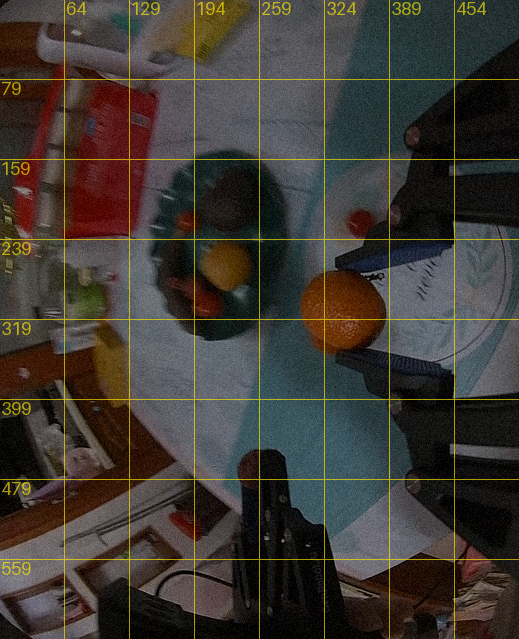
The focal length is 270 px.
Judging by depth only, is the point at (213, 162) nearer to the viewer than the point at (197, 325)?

Yes.

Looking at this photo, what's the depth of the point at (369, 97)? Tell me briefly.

About 187 millimeters from the camera.

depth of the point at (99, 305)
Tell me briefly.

That's 547 millimeters.

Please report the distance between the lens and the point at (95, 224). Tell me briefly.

Depth: 368 millimeters.

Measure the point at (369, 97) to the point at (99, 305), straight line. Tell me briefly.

roughly 628 millimeters

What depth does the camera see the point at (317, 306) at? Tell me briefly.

The point at (317, 306) sits about 115 millimeters away.

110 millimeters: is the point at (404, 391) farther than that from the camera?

No.

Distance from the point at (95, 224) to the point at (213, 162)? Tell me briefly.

Approximately 229 millimeters.

